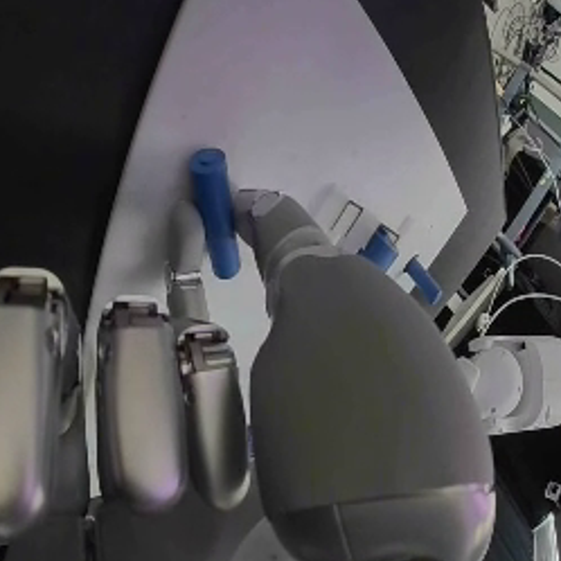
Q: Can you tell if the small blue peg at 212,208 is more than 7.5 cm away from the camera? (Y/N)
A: Y
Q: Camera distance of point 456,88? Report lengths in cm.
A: 20 cm
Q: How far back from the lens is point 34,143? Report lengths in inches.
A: 3 in
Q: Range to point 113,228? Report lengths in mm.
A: 107 mm
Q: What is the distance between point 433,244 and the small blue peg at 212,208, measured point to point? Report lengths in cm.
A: 30 cm
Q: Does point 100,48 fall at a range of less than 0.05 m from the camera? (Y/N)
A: N
